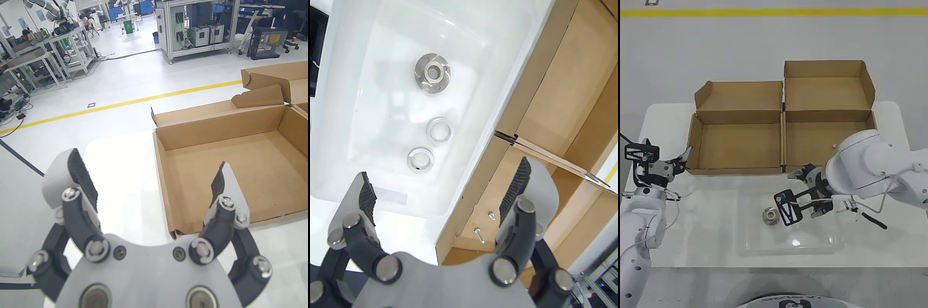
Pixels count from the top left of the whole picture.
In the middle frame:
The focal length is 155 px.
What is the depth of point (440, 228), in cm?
38.0
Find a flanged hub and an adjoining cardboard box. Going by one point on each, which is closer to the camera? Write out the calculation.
Flanged hub: pixel (432, 73), depth ≈ 22.7 cm
Adjoining cardboard box: pixel (488, 180), depth ≈ 27.0 cm
Compare the depths: 22.7 < 27.0
Closer to the camera: flanged hub
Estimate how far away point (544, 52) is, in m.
0.222
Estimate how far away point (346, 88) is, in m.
0.228
